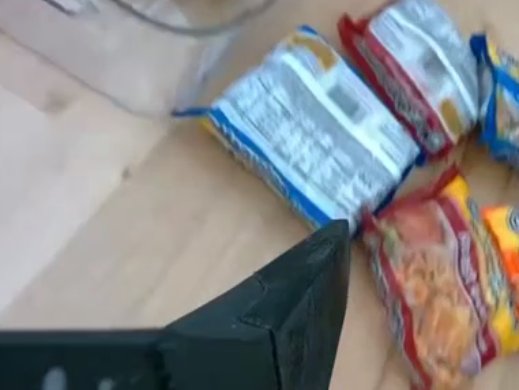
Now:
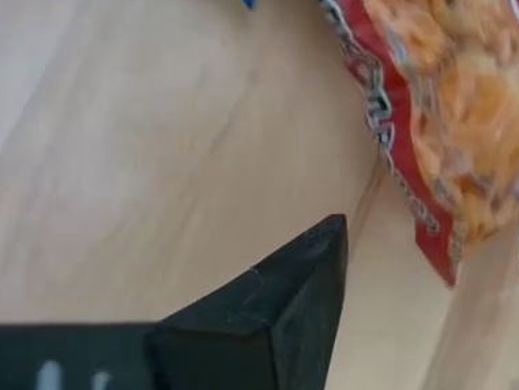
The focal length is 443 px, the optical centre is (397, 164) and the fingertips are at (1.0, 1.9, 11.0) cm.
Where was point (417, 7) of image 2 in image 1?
[417, 278]
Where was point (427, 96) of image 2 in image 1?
[420, 317]
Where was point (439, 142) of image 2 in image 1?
[426, 340]
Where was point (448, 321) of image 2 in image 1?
out of view
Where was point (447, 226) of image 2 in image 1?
[429, 384]
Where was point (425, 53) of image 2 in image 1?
[420, 298]
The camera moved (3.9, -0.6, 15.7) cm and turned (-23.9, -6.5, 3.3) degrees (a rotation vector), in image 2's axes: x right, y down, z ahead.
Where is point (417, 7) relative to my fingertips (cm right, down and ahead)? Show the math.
In image 1: (417, 278)
Lens distortion: small
Without the rotation = (417, 278) rotated by (23.9, 6.5, -3.3) degrees = (469, 87)
Shift in y = 87 − 7 = 80 px
Pixels from centre = 87 − 164 = -77 px
Depth = (focal length × move down − pixels from centre × move ahead) ÷ shift = (443 × (-0.6) − (-77) × 15.7) ÷ 80 = (-265.8 − (-1208.9)) ÷ 80 = 943.1 ÷ 80 = 11.8 cm
Right of the camera = (x − centre x) × depth ÷ focal length = (417 − 397) × 11.8 ÷ 443 = 0.5 cm
Down from the camera = (y − centre y) × depth ÷ focal length = (7 − 164) × 11.8 ÷ 443 = -4.2 cm
Offset = (right, down, depth) − fingertips = (0.5, -4.2, 11.8) − (1.0, 1.9, 11.0) = (-0.5, -6.1, 0.8) cm
Would closing now pinch that exact spot? no
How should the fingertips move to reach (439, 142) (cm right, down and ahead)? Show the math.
In image 1: (426, 340)
Lens distortion: small
Without the rotation = (426, 340) rotated by (23.9, 6.5, -3.3) degrees = (478, 144)
Shift in x = 478 − 439 = 39 px
Pixels from centre = 478 − 397 = 81 px
Depth = (focal length × move right − pixels from centre × move ahead) ÷ shift = (443 × 3.9 − 81 × 15.7) ÷ 39 = (1727.7 − 1271.7) ÷ 39 = 456 ÷ 39 = 11.7 cm
Right of the camera = (x − centre x) × depth ÷ focal length = (439 − 397) × 11.7 ÷ 443 = 1.1 cm
Down from the camera = (y − centre y) × depth ÷ focal length = (142 − 164) × 11.7 ÷ 443 = -0.6 cm
Offset = (right, down, depth) − fingertips = (1.1, -0.6, 11.7) − (1.0, 1.9, 11.0) = (0.1, -2.5, 0.7) cm
Would closing now pinch that exact spot? no
